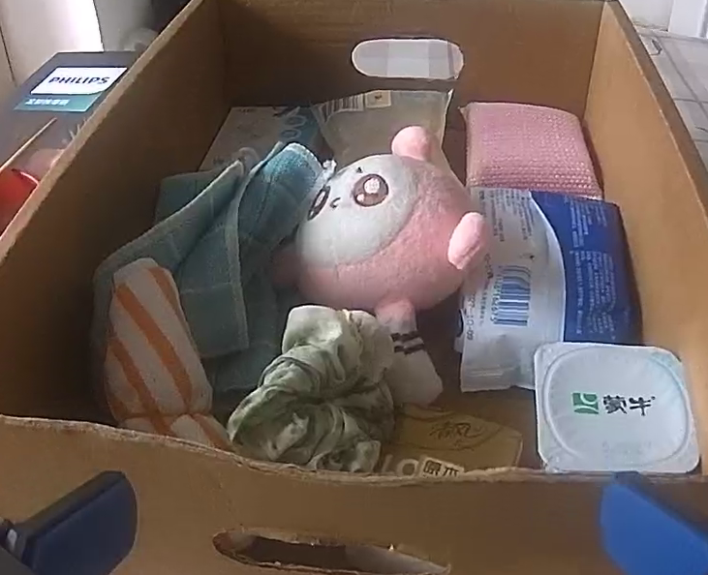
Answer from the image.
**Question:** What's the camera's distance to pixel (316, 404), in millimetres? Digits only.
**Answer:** 284

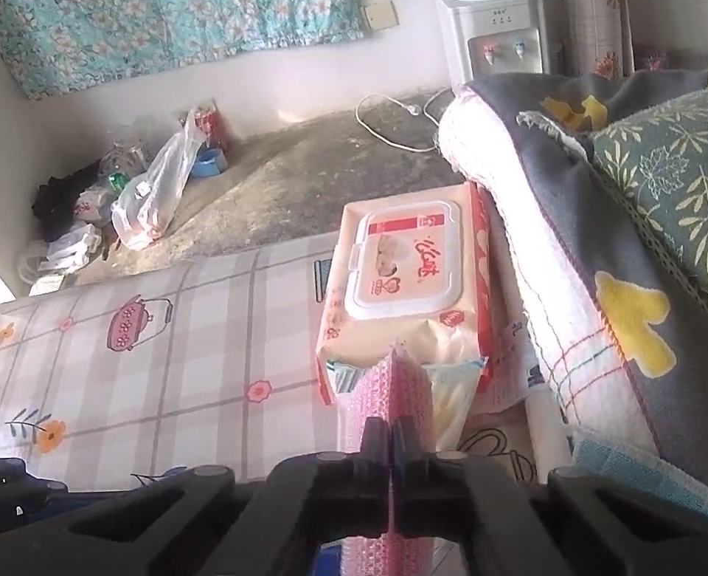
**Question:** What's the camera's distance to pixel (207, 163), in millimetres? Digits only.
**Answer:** 1696

